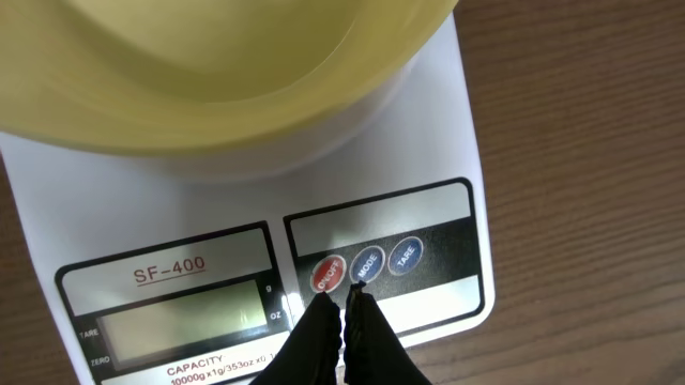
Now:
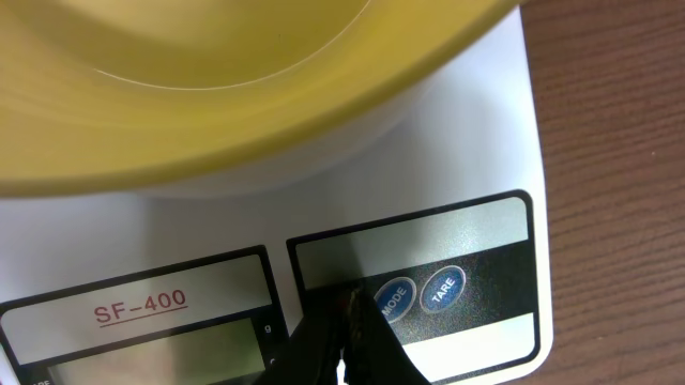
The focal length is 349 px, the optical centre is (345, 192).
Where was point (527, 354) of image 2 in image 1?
[474, 309]
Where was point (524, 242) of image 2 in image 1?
[468, 218]
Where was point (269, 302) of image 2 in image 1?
[269, 267]
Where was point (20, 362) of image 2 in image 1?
[76, 313]
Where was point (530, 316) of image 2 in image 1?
[475, 277]
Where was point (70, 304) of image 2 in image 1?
[115, 267]
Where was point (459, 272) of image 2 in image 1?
[418, 241]
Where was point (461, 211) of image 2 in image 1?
[419, 193]
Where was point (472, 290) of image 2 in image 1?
[429, 256]
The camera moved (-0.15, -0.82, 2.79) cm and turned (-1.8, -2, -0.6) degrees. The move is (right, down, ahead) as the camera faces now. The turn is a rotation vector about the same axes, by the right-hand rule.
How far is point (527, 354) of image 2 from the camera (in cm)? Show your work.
Match in image 1: (474, 309)
Lens distortion: small
Without the rotation = (474, 309) rotated by (1.8, 2, 0.6) degrees = (485, 300)
Shift in y = 300 - 354 = -54 px
Pixels from centre = 300 - 192 = 108 px
Depth = (focal length × move down - pixels from centre × move ahead) / shift = (349 × (-0.82) - 108 × 2.79) / (-54) = (-286.18 - 301.32) / (-54) = -587.5 / (-54) = 10.9 cm
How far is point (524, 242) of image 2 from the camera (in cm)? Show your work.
Match in image 1: (468, 218)
Lens distortion: small
Without the rotation = (468, 218) rotated by (1.8, 2, 0.6) degrees = (481, 209)
Shift in x = 481 - 524 = -43 px
Pixels from centre = 481 - 345 = 136 px
Depth = (focal length × move right - pixels from centre × move ahead) / shift = (349 × (-0.15) - 136 × 2.79) / (-43) = (-52.35 - 379.44) / (-43) = -431.79 / (-43) = 10.0 cm
